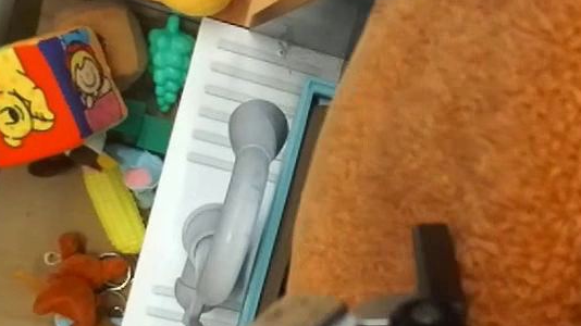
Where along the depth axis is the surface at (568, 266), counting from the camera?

Maybe 0.14 m.

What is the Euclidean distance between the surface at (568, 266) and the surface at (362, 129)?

About 0.08 m, straight-line.

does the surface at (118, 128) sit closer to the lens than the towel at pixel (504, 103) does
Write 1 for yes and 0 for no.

0

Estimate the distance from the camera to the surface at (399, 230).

0.18 m or so.

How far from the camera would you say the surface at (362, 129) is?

Depth: 0.20 m.

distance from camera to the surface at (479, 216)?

Depth: 0.15 m.

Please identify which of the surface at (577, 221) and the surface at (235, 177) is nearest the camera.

The surface at (577, 221) is closer.

